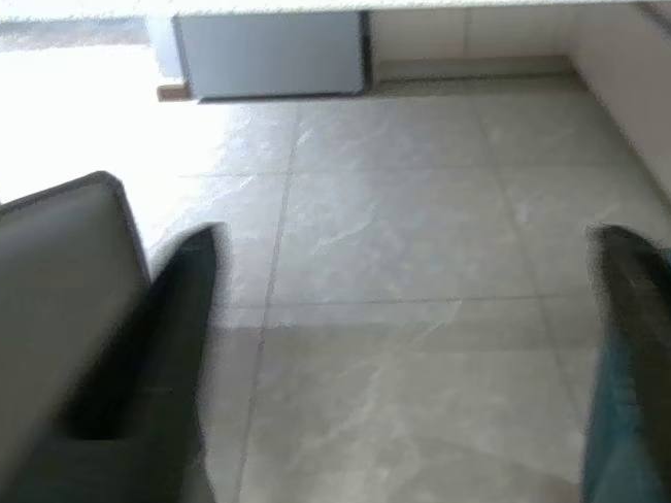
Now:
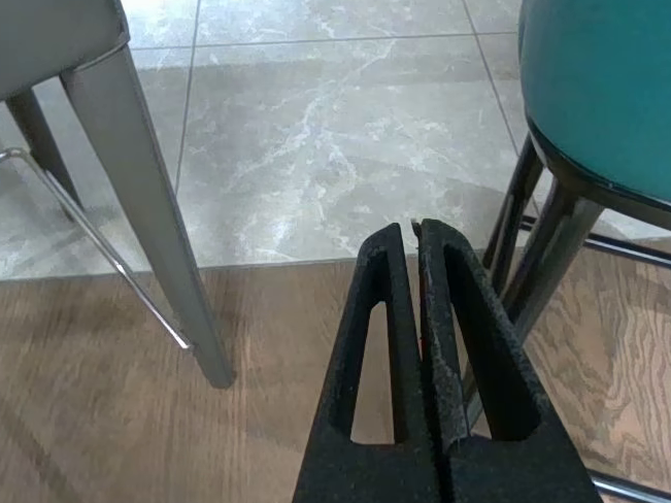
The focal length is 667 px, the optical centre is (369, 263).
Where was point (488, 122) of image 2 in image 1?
[552, 396]
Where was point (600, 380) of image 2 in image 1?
out of view
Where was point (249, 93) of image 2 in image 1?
[318, 358]
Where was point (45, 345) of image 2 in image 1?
out of view
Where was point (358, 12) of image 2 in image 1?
[424, 271]
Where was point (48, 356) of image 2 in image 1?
out of view
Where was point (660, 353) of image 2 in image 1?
out of view
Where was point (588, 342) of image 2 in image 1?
out of view
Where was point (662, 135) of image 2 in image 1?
out of view
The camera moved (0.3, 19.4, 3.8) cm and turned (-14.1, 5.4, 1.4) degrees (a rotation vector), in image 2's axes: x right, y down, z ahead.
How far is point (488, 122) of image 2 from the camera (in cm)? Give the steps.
In image 1: (552, 396)
Lens distortion: small
With the camera's turn undone = (552, 396) rotated by (14.1, -5.4, -1.4) degrees = (484, 225)
Shift in y = 225 - 122 = 103 px
Pixels from centre = 225 - 263 = -38 px
Depth = (focal length * move down - pixels from centre * move ahead) / shift = (667 * 19.4 - (-38) * 3.8) / 103 = (12939.8 - (-144.4)) / 103 = 13084.2 / 103 = 127.0 cm
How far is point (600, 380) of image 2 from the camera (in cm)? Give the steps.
In image 1: out of view, so can't triangulate
Depth: about 90.6 cm
